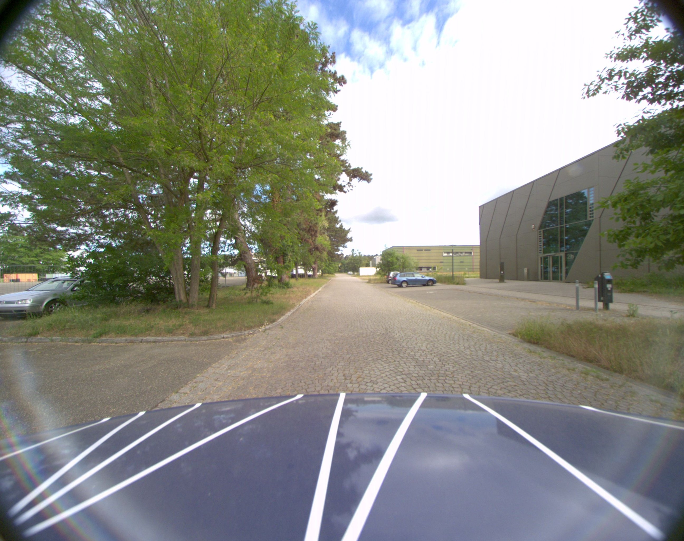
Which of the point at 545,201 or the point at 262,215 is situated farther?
the point at 545,201

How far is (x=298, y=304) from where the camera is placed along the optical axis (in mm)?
11836

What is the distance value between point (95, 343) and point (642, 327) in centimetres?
1344

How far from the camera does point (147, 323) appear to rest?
713 centimetres

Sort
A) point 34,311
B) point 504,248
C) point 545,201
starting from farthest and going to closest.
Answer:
1. point 504,248
2. point 545,201
3. point 34,311

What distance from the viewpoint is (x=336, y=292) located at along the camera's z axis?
19573 millimetres

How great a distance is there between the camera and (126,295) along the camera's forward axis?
8.40 meters

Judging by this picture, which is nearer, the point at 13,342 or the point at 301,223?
the point at 13,342

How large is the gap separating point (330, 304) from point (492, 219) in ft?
89.3

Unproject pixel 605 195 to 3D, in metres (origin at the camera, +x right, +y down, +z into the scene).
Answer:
(18.81, -5.57, 17.21)

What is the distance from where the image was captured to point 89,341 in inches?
221

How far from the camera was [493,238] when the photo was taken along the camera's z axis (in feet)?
98.6

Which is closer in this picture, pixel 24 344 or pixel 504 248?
pixel 24 344

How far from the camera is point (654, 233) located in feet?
13.5

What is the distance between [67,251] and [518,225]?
1418 inches

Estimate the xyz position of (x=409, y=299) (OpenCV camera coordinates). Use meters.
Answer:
(4.10, 1.66, 14.82)

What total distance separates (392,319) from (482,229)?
99.3 feet

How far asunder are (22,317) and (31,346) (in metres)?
4.18

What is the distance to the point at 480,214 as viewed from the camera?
3265 cm

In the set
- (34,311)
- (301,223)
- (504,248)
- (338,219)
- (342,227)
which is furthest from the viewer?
(338,219)

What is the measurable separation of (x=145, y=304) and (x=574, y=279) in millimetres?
28351

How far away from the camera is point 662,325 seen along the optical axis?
6306 mm

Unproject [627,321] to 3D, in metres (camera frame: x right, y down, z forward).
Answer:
(8.91, 1.50, 7.53)
